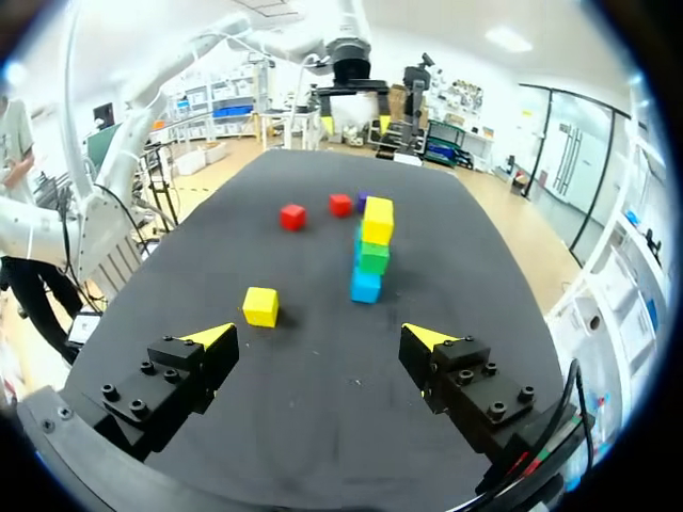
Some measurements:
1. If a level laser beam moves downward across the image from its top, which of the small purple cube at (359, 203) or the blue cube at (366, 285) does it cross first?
the small purple cube
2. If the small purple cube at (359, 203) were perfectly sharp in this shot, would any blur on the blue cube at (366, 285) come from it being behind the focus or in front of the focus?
in front of the focus
